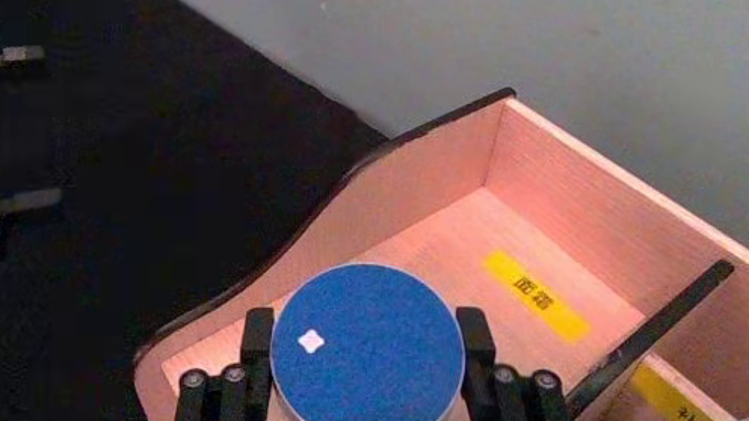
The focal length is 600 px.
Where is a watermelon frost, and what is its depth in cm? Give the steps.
Pixel: (357, 376)
Edges: (271, 356), (462, 356)
Size in pixels = 462 - 271 = 191 px
Real size ≈ 4.7 cm
Distance = focal length * real size / size in pixels = 600 * 4.7 / 191 = 14.8 cm
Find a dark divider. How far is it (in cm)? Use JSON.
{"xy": [651, 325], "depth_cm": 18.4}
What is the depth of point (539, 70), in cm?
33.3
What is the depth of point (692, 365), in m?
0.232
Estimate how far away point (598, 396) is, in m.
0.170
